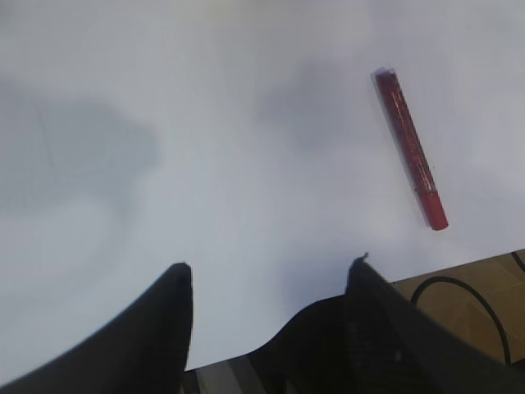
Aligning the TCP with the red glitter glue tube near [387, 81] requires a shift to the right.
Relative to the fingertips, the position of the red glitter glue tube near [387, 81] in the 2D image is higher.
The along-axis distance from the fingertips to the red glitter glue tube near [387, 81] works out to 22 cm.
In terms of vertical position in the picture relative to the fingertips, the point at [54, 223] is further up.
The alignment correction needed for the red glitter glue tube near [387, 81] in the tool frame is 9 cm right and 3 cm up.
